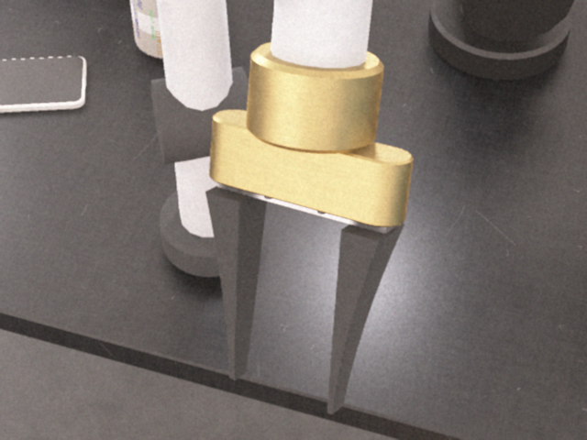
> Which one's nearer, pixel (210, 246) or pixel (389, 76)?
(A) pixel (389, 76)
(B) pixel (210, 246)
B
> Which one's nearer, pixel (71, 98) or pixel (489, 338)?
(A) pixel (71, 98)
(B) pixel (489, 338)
B
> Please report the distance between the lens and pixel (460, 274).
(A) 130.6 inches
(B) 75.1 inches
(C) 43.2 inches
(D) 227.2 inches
C
